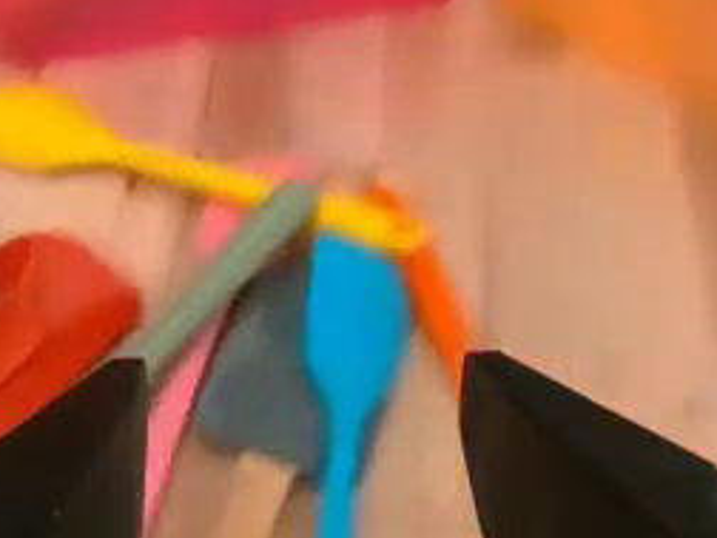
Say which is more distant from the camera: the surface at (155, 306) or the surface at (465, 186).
the surface at (465, 186)

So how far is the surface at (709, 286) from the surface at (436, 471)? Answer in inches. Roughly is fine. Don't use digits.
six inches

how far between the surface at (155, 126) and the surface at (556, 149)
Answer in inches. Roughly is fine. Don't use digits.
seven inches

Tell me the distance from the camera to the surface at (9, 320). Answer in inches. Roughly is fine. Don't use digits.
thirteen inches

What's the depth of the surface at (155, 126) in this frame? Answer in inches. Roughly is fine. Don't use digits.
sixteen inches

